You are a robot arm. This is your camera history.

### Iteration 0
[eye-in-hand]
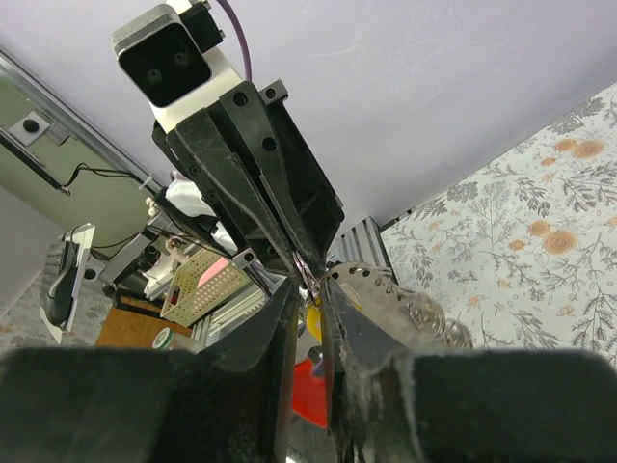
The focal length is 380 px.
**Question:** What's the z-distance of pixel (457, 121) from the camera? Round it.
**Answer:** 73 centimeters

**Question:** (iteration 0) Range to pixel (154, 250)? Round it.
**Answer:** 143 centimeters


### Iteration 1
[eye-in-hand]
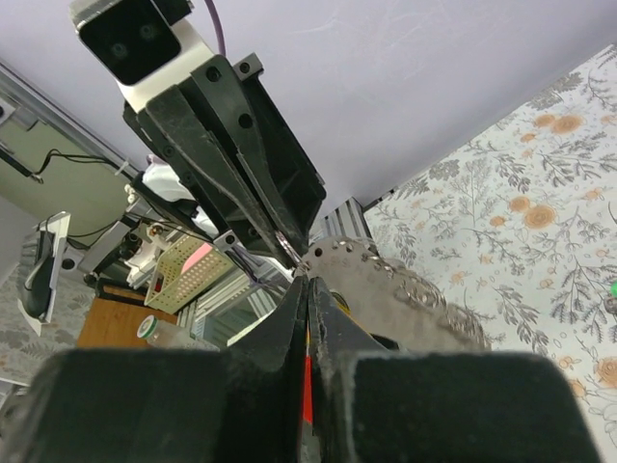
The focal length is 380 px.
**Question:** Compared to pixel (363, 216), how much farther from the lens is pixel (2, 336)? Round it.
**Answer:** 108 centimeters

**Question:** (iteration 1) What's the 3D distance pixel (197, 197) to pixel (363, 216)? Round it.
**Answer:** 57 centimeters

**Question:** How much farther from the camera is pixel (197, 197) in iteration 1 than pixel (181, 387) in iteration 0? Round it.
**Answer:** 20 centimeters

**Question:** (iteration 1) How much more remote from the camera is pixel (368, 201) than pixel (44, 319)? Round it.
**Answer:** 28 centimeters

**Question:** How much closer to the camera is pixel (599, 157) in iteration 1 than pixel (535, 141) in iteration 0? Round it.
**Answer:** 15 centimeters

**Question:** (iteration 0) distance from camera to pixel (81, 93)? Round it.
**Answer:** 66 centimeters

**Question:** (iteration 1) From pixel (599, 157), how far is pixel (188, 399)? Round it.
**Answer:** 64 centimeters

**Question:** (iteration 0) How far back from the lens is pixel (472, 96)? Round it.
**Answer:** 70 centimeters

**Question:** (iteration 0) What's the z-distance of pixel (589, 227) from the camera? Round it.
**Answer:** 49 centimeters

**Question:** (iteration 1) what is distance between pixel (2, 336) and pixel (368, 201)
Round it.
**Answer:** 204 centimeters

